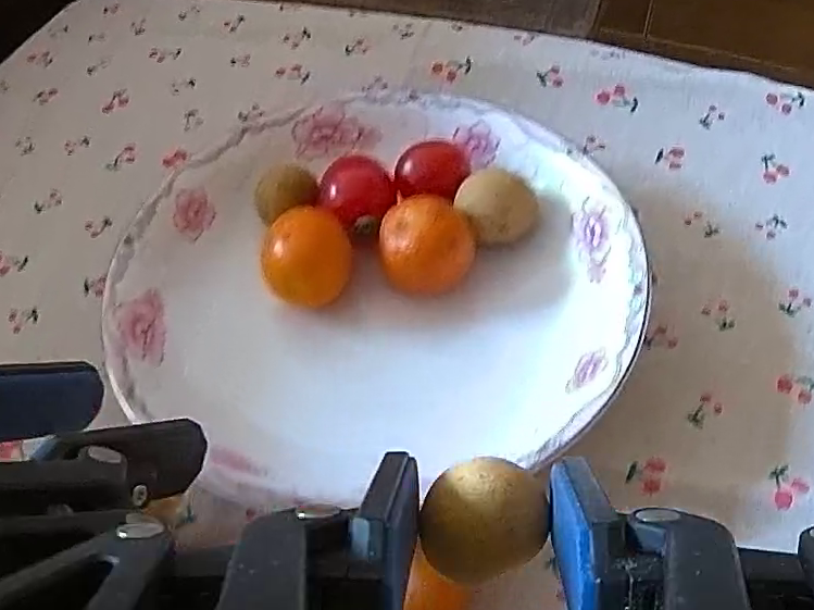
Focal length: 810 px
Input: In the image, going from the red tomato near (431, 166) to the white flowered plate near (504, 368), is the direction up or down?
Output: down
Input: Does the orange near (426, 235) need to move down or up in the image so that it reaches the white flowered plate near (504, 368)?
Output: down
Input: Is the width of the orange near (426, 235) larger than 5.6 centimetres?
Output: nope
